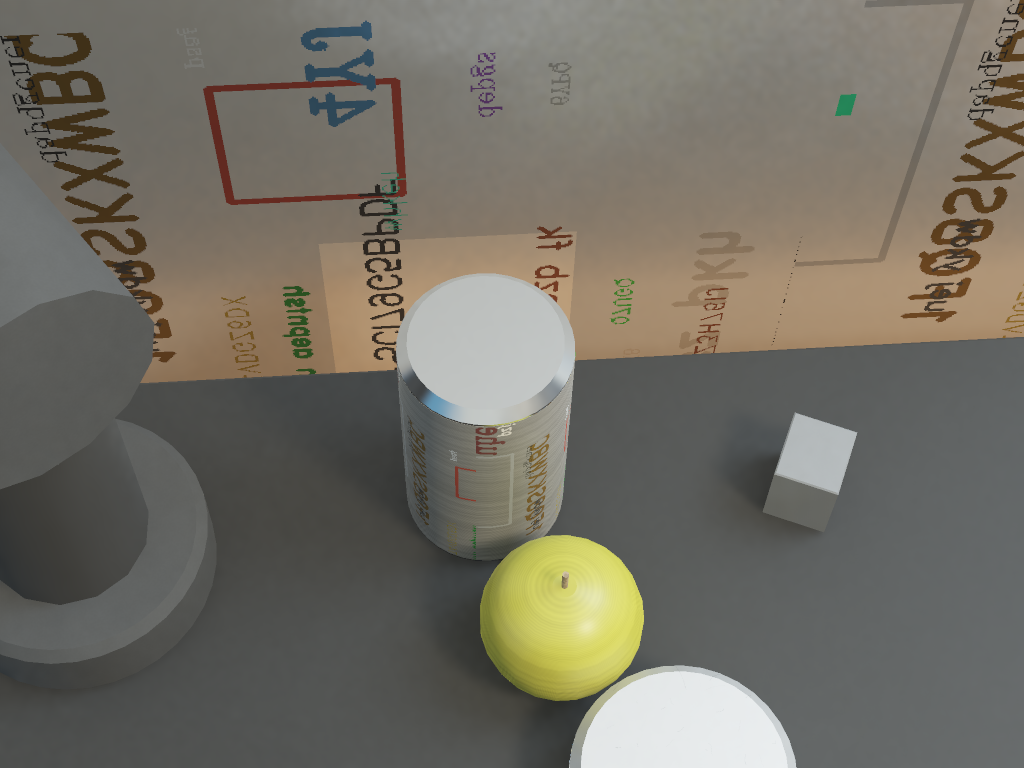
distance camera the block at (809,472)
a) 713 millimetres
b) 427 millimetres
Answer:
a
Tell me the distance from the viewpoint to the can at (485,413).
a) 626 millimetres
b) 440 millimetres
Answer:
a
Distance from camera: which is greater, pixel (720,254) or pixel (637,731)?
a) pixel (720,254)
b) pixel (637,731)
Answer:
a
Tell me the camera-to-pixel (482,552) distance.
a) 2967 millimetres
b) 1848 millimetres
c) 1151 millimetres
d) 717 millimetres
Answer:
d
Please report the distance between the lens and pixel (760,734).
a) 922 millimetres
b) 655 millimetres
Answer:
b
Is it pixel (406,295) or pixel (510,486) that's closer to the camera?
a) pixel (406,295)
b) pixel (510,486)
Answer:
b
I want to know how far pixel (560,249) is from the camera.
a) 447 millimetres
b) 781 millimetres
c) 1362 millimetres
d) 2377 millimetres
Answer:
b
